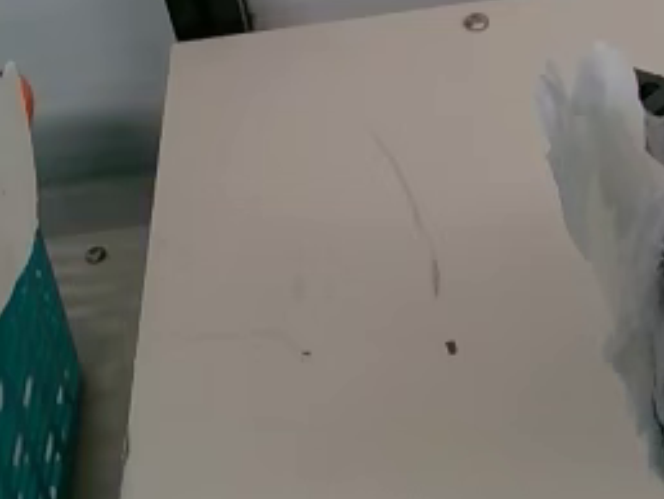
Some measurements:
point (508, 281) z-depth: 0.43m
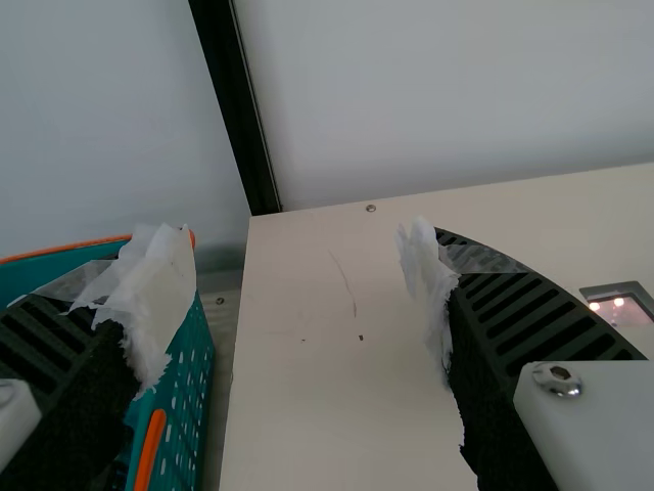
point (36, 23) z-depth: 0.44m
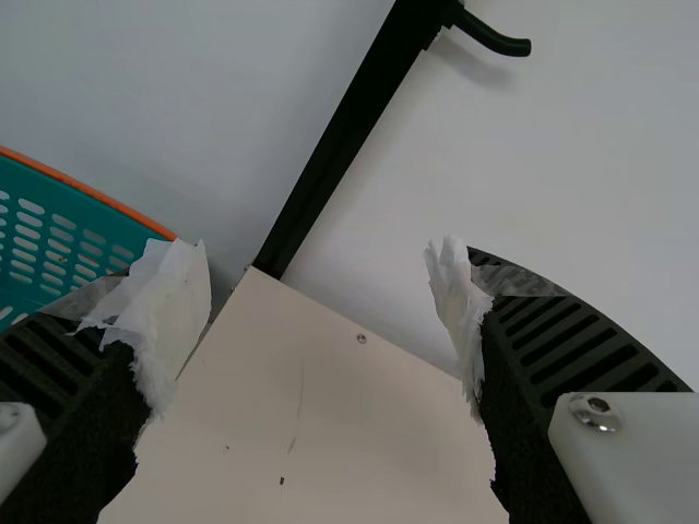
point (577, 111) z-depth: 0.42m
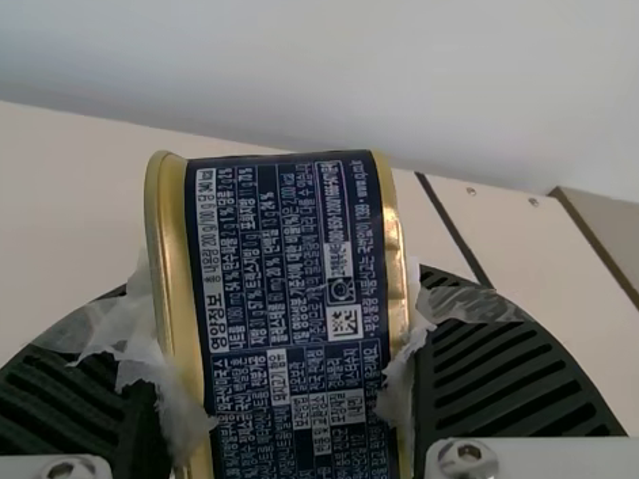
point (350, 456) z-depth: 0.10m
